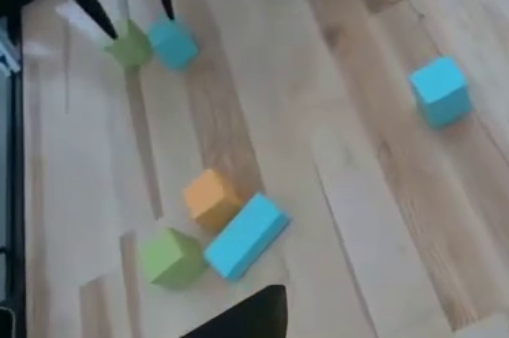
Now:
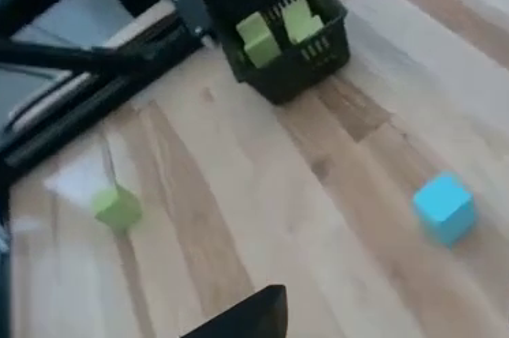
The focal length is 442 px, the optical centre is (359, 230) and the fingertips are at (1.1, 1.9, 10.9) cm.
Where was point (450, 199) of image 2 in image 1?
[444, 83]
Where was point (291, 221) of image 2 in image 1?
[295, 84]
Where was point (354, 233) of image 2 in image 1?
[352, 104]
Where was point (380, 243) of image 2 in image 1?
[374, 116]
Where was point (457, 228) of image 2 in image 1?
[447, 113]
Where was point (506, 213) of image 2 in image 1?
[496, 106]
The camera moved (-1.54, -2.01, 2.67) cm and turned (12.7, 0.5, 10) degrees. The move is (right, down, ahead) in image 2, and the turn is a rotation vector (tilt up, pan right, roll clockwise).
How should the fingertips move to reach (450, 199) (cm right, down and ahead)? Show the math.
Match in image 1: (444, 83)
Lens distortion: small
Without the rotation = (444, 83) rotated by (-12.7, -0.5, -10) degrees = (419, 174)
Shift in x = 419 − 450 = -31 px
Pixels from centre = 419 − 359 = 60 px
Depth = (focal length × move right − pixels from centre × move ahead) / shift = (442 × (-1.54) − 60 × 2.67) / (-31) = (-680.68 − 160.2) / (-31) = -840.88 / (-31) = 27.1 cm
Right of the camera = (x − centre x) × depth / focal length = (450 − 359) × 27.1 / 442 = 5.6 cm
Down from the camera = (y − centre y) × depth / focal length = (199 − 230) × 27.1 / 442 = -1.9 cm
From the fingertips = (right, down, depth) − fingertips = (5.6, -1.9, 27.1) − (1.1, 1.9, 10.9) = (4.5, -3.8, 16.2) cm
Between the fingers? no
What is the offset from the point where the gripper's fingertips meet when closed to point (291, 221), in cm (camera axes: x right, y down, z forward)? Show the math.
Match in image 1: (295, 84)
Lens distortion: small
Without the rotation = (295, 84) rotated by (-12.7, -0.5, -10) degrees = (279, 199)
Shift in y = 199 − 221 = -22 px
Pixels from centre = 199 − 230 = -31 px
Depth = (focal length × move down − pixels from centre × move ahead) / shift = (442 × (-2.01) − (-31) × 2.67) / (-22) = (-888.42 − (-82.77)) / (-22) = -805.65 / (-22) = 36.6 cm
Right of the camera = (x − centre x) × depth / focal length = (291 − 359) × 36.6 / 442 = -5.6 cm
Down from the camera = (y − centre y) × depth / focal length = (221 − 230) × 36.6 / 442 = -0.7 cm
From the fingertips = (right, down, depth) − fingertips = (-5.6, -0.7, 36.6) − (1.1, 1.9, 10.9) = (-6.7, -2.6, 25.7) cm
Between the fingers? no
